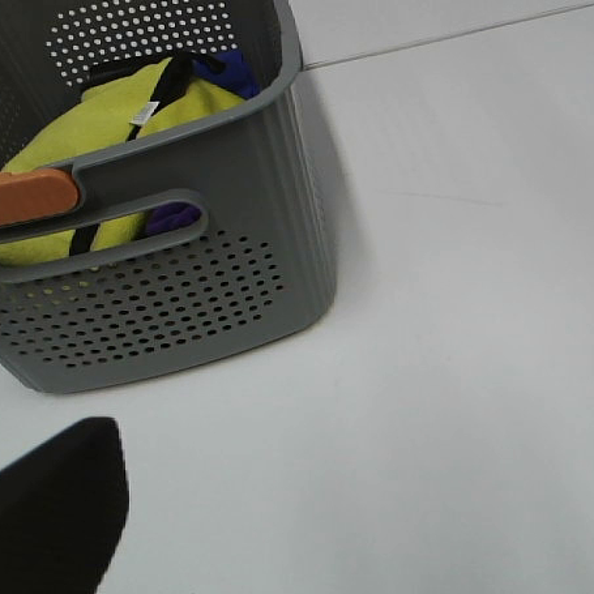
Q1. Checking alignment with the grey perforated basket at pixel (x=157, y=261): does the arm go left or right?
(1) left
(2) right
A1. (1) left

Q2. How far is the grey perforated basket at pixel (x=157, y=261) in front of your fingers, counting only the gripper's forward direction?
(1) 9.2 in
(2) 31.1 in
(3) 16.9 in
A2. (1) 9.2 in

